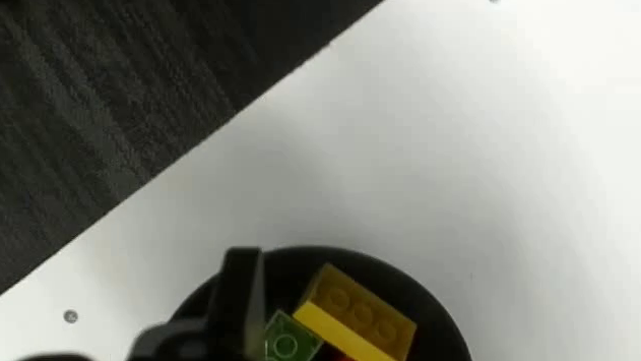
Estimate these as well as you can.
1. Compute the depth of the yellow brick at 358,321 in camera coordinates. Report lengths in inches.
14.9
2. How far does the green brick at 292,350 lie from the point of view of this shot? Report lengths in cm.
41.2
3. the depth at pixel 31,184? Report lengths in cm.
119.1
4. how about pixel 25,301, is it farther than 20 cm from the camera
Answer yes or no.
yes
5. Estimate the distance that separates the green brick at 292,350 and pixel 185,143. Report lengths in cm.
82.2
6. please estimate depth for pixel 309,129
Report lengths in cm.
42.1
